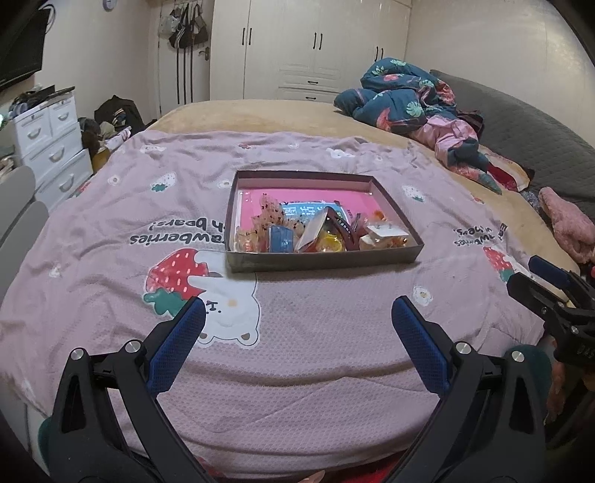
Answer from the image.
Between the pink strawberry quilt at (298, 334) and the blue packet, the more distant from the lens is the blue packet.
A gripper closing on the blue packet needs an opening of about 33 mm.
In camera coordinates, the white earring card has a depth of 340 mm.
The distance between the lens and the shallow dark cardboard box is 300 mm.
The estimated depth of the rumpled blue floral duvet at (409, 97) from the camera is 999 mm.
